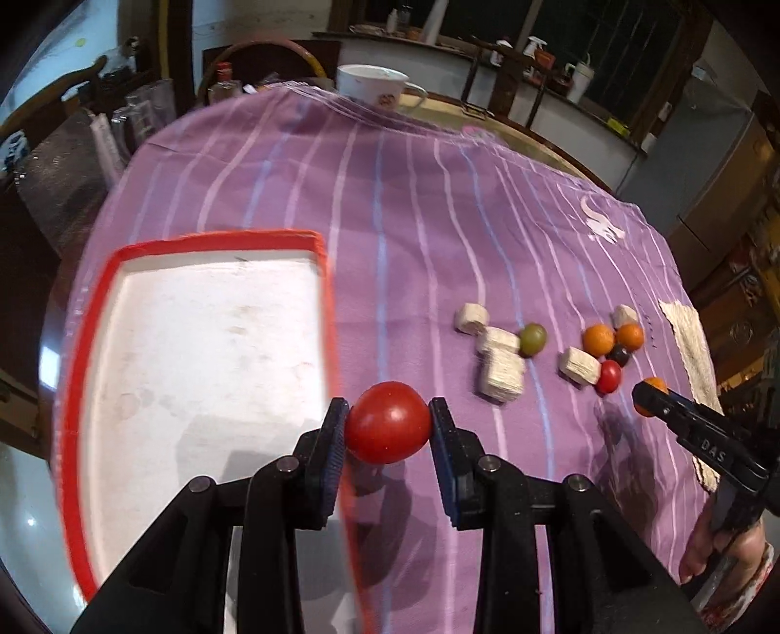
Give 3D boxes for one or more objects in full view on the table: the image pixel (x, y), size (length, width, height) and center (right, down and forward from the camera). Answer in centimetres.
- beige wooden block: [503, 370], [3.1, 2.8, 2.8], [7.7, 4.2, 20.0] cm
- beige wooden block: [472, 319], [2.2, 1.6, 1.7], [6.2, 0.3, 22.7] cm

